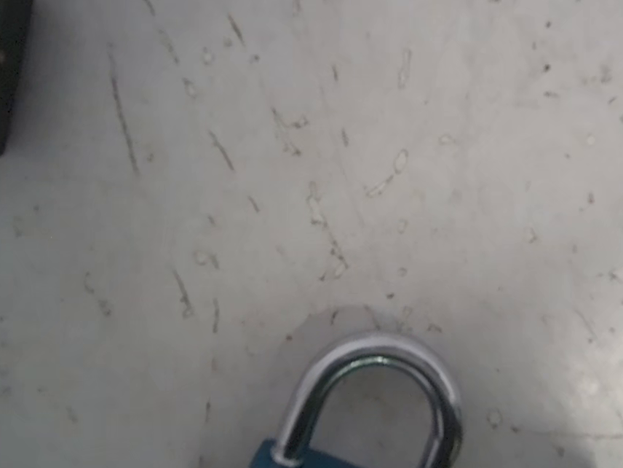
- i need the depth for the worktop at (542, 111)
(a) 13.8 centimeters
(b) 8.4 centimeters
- b
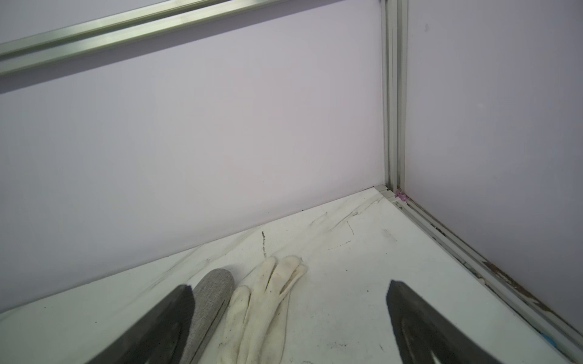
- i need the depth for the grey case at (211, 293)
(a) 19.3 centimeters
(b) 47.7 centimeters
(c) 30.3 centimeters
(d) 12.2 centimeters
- c
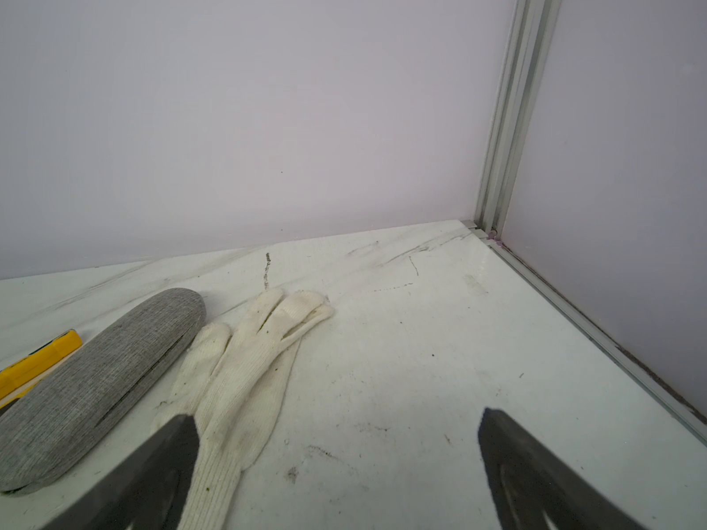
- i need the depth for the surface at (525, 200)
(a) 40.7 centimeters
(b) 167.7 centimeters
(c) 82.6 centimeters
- a
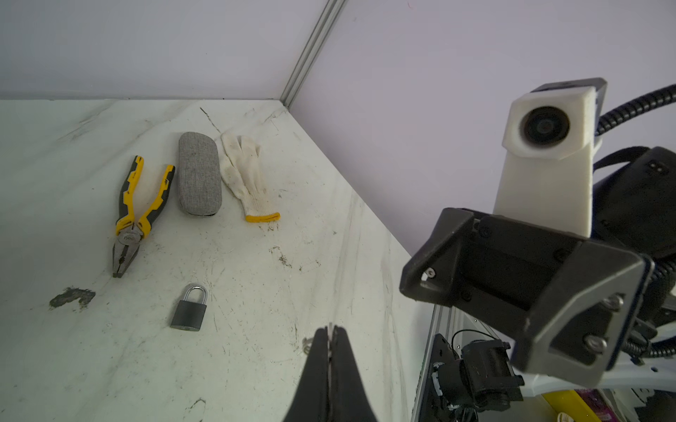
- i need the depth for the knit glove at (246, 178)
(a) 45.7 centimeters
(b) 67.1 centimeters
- a
